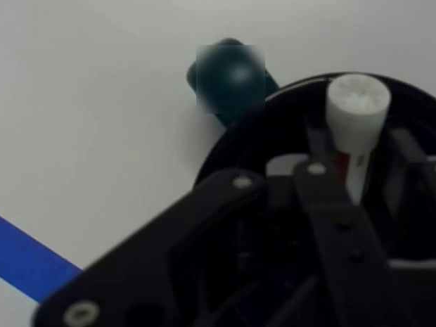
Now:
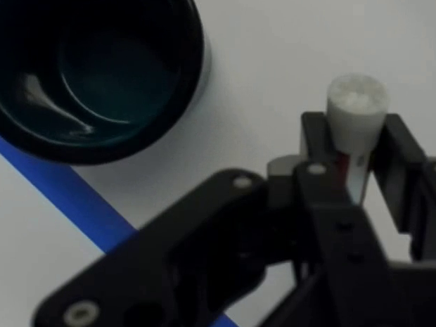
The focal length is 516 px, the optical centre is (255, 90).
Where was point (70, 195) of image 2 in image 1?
out of view
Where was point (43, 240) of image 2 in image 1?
out of view
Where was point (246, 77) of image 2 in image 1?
out of view
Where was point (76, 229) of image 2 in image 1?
out of view
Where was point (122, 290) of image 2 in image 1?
on the gripper
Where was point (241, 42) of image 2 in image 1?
out of view
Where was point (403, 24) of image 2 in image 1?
out of view
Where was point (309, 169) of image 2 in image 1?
on the gripper
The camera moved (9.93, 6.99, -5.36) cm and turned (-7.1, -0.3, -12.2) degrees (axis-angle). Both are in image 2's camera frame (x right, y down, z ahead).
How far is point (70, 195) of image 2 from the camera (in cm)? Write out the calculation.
In image 1: out of view, so can't triangulate
Estimated depth ≈ 31.7 cm
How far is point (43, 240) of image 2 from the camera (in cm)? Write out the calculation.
In image 1: out of view, so can't triangulate
Estimated depth ≈ 31.8 cm
